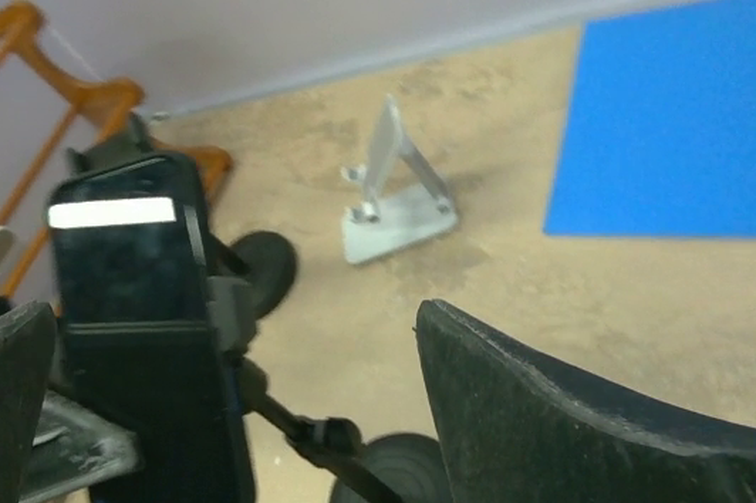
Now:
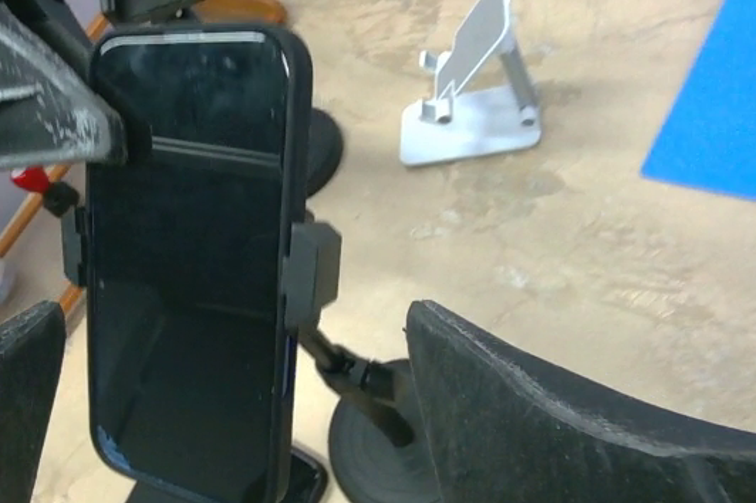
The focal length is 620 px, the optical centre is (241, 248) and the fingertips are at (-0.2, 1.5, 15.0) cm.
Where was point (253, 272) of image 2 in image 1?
[191, 318]
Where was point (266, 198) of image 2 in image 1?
[190, 264]
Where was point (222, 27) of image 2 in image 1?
[138, 160]
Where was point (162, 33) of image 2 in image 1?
[97, 174]
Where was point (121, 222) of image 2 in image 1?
[91, 318]
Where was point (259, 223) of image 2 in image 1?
[188, 284]
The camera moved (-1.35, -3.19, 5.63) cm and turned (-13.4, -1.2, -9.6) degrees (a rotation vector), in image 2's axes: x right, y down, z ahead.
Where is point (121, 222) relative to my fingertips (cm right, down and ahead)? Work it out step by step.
Match in image 1: (91, 318)
Lens distortion: small
Corrected for the turn = (91, 318) rotated by (13.4, 1.2, 9.6) degrees = (106, 148)
Shift in y = 148 − 222 = -74 px
Pixels from centre = 148 − 248 = -100 px
Depth = (focal length × move down − pixels from centre × move ahead) / shift = (620 × (-3.19) − (-100) × 5.63) / (-74) = (-1977.8 − (-563)) / (-74) = -1414.8 / (-74) = 19.1 cm
Right of the camera = (x − centre x) × depth / focal length = (121 − 241) × 19.1 / 620 = -3.7 cm
Down from the camera = (y − centre y) × depth / focal length = (222 − 248) × 19.1 / 620 = -0.8 cm
Offset = (right, down, depth) − fingertips = (-3.7, -0.8, 19.1) − (-0.2, 1.5, 15.0) = (-3.5, -2.3, 4.1) cm
Is that point where the fingertips would close? no
